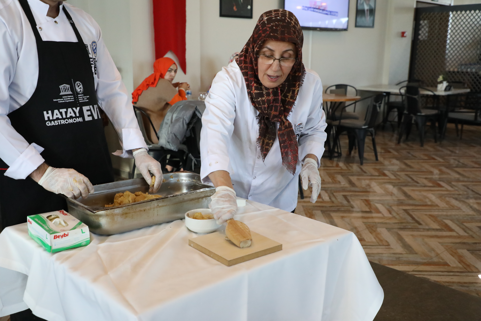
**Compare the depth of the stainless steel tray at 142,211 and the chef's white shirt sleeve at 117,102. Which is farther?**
chef's white shirt sleeve

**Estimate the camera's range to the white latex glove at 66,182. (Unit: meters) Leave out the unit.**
2.111

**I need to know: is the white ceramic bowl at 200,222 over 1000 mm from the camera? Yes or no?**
yes

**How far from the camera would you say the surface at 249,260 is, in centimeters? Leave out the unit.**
187.1

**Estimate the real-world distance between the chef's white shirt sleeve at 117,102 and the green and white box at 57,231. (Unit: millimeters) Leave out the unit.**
806

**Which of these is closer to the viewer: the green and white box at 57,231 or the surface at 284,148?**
green and white box at 57,231

